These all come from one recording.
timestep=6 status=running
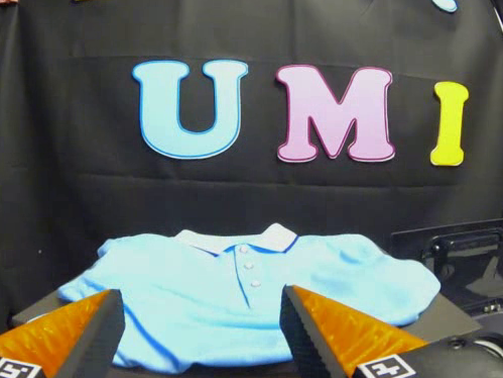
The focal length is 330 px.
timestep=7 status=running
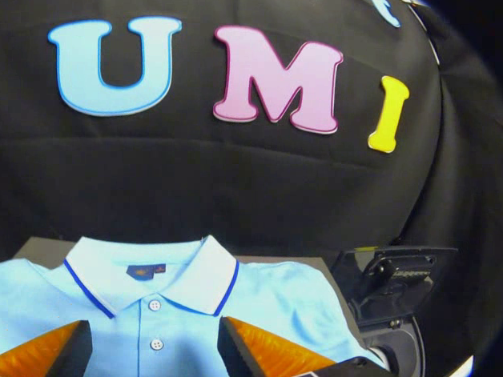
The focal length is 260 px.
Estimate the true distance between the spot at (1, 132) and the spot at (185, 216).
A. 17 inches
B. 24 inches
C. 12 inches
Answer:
B
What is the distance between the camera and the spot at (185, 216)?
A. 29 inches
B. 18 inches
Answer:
A
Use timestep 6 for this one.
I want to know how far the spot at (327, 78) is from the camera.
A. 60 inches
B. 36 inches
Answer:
B
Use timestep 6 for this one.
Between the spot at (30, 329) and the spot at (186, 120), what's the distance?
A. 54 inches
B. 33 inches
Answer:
B
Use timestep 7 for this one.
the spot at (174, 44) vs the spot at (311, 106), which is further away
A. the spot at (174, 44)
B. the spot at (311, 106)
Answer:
B
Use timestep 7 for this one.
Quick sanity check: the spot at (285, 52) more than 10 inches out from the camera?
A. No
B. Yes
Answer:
B
